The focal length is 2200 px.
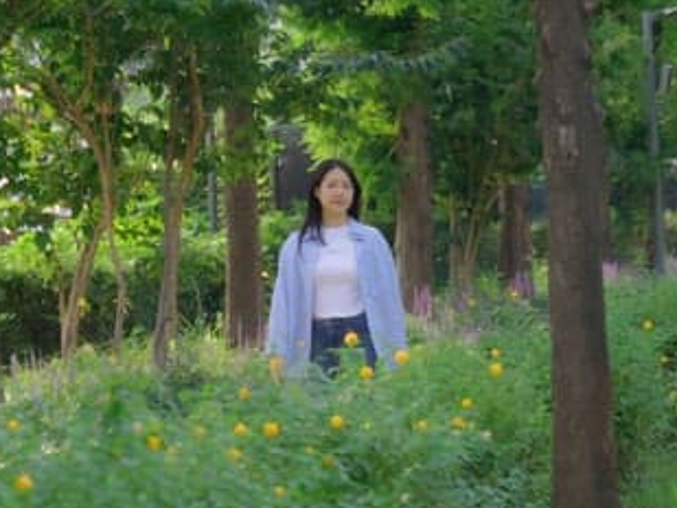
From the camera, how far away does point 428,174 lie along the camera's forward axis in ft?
74.8

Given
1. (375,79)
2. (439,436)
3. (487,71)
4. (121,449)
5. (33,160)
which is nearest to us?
(121,449)

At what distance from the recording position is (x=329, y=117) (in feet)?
62.3

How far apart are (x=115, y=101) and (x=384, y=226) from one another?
16.1 m

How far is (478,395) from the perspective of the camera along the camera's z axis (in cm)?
894

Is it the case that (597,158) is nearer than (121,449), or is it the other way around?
(121,449)

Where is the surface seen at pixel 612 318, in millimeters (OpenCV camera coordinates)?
(1561, 368, 12511)

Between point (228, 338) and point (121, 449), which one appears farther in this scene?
point (228, 338)

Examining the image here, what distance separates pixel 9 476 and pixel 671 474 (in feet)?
21.8

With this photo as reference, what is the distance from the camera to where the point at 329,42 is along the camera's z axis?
2083 centimetres

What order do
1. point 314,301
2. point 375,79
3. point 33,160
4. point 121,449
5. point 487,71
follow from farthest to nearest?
1. point 487,71
2. point 375,79
3. point 33,160
4. point 314,301
5. point 121,449

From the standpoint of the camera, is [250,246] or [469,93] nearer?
[250,246]

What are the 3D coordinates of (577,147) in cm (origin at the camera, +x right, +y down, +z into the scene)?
(90, -40, 827)

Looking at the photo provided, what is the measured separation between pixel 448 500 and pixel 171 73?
987 centimetres

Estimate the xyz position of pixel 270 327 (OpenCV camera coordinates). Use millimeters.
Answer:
(-331, 358, 10707)

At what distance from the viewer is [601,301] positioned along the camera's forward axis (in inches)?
326

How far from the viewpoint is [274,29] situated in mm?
19016

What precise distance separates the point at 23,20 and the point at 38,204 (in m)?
4.61

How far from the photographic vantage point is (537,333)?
37.0 ft

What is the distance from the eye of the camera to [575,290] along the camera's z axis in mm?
8241

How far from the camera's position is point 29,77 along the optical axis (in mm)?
16241

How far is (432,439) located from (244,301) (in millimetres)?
12094

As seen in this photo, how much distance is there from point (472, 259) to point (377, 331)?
16.2 m
